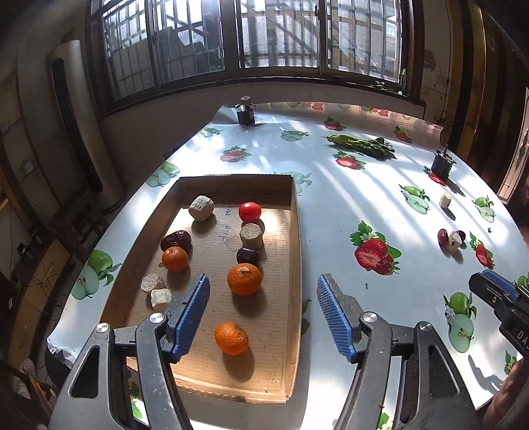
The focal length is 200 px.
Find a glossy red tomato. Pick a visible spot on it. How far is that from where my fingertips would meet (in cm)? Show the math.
Where the fingertips would meet: at (263, 275), depth ≈ 13.1 cm
Glossy red tomato: at (248, 211), depth ≈ 27.8 cm
Ahead = object depth − fingertip depth = 27.8 − 13.1 = 14.7 cm
Right of the fingertips ≈ -2.0 cm
Down from the fingertips ≈ -5.1 cm
Distance = √(ahead² + right² + down²) = √(14.7² + (-2.0)² + (-5.1)²) = 15.7 cm
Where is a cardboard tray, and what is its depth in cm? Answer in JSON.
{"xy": [261, 375], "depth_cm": 15.2}
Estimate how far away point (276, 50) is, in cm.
102.0
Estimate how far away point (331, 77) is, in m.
1.025
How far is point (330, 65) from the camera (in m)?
1.030
